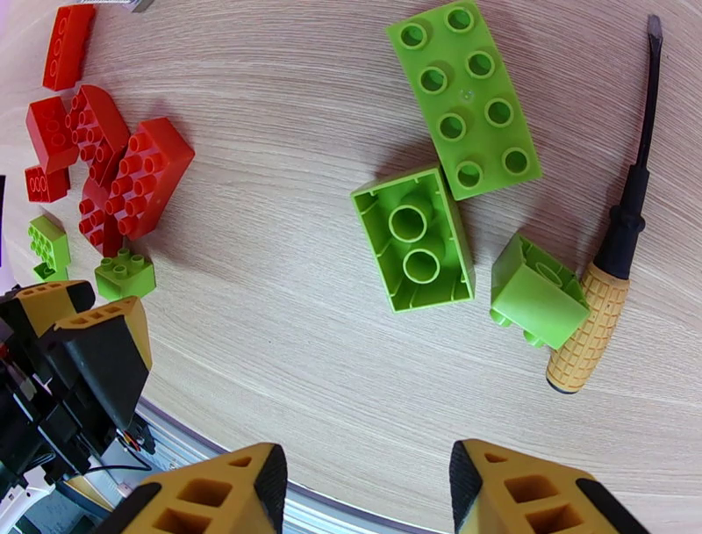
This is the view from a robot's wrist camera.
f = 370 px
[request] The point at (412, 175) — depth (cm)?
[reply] 11.4 centimeters
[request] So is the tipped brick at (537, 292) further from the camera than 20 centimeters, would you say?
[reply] nope
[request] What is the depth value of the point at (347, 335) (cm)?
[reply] 18.1 centimeters
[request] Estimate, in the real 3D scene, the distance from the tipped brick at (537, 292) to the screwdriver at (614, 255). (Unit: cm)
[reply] 3.7 centimeters
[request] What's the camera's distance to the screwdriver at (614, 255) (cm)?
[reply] 10.9 centimeters
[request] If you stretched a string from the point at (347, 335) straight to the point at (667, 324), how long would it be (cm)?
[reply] 16.0 centimeters
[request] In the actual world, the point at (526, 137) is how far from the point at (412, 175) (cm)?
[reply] 3.9 centimeters
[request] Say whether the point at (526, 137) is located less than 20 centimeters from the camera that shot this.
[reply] yep
